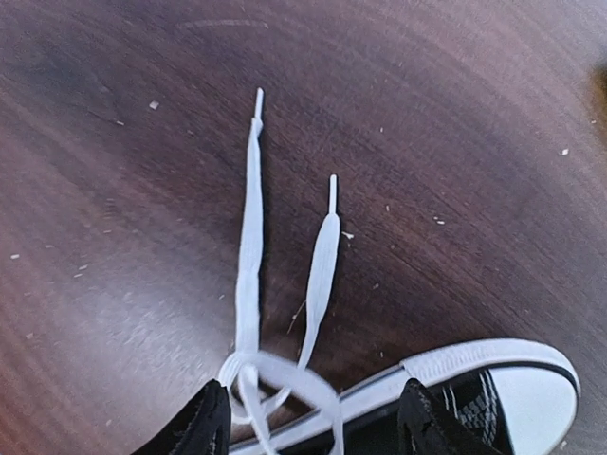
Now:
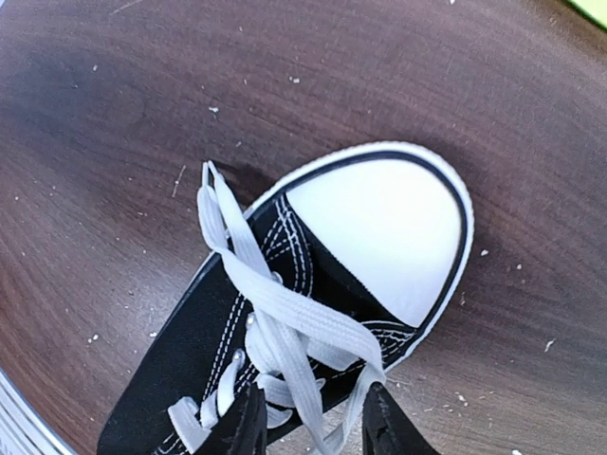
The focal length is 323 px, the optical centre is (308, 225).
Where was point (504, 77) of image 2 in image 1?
[586, 240]
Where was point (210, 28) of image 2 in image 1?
[341, 113]
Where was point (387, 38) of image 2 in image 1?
[518, 188]
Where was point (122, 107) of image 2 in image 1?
[206, 187]
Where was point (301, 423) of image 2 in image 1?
out of view
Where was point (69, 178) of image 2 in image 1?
[112, 263]
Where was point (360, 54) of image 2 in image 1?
[497, 203]
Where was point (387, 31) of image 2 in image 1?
[519, 180]
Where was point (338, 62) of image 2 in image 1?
[478, 208]
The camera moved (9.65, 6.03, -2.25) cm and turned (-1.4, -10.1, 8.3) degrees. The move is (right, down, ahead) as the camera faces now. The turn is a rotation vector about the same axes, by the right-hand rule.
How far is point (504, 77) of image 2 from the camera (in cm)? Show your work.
In image 1: (586, 240)
Lens distortion: too large to triangulate
Depth by eye ≈ 14.3 cm
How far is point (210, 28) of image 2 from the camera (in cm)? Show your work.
In image 1: (341, 113)
Lens distortion: too large to triangulate
Depth by eye ≈ 17.1 cm
